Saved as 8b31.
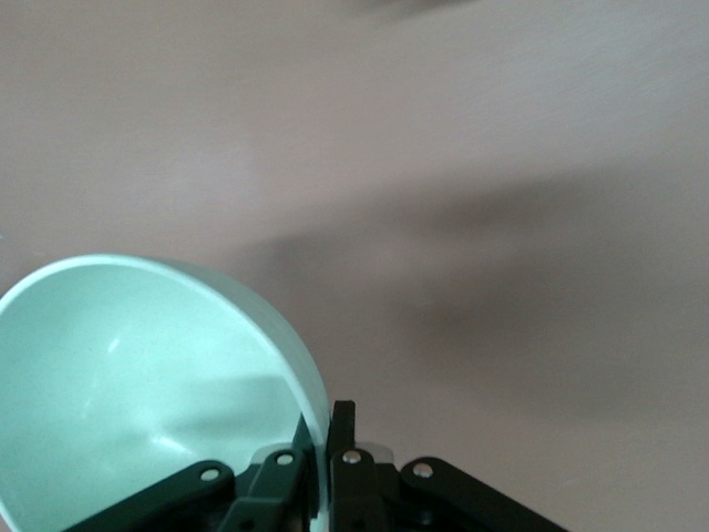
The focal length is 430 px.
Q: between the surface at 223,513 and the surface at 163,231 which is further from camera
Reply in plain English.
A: Of the pair the surface at 223,513 and the surface at 163,231, the one farther out is the surface at 163,231.
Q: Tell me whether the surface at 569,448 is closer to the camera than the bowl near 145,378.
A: No.
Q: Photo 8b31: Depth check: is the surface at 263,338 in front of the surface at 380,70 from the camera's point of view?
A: Yes.
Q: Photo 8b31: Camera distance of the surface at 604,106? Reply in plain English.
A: The range from the camera to the surface at 604,106 is 7.8 in.
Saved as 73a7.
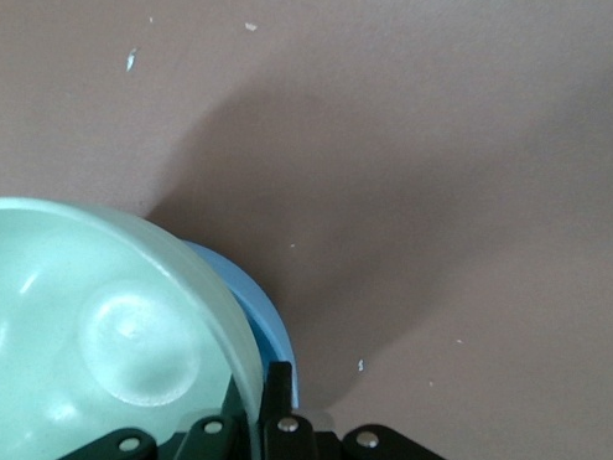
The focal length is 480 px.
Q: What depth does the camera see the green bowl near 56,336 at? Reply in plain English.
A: Along the camera's viewing axis, the green bowl near 56,336 is 7.1 in out.
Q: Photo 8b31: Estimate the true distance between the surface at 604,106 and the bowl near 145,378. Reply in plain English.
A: The distance separating the surface at 604,106 and the bowl near 145,378 is roughly 9.4 in.
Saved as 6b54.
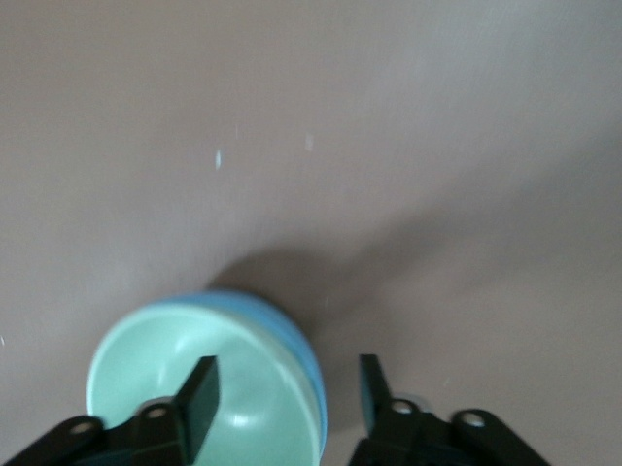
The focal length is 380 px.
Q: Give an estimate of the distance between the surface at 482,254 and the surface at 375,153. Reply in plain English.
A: The real-world distance between the surface at 482,254 and the surface at 375,153 is approximately 3.4 in.
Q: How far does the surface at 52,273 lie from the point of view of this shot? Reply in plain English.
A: The depth of the surface at 52,273 is 10.6 in.
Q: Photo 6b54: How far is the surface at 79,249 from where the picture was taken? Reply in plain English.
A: The depth at the surface at 79,249 is 10.3 in.
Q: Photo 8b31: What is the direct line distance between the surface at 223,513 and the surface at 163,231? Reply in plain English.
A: The vector from the surface at 223,513 to the surface at 163,231 has a length of 10.5 in.
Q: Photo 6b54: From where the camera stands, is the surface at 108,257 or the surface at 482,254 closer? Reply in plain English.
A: From the camera's viewpoint, the closer of the surface at 108,257 and the surface at 482,254 is the surface at 482,254.
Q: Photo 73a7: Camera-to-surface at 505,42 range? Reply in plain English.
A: The camera's distance to the surface at 505,42 comes out to 7.4 in.
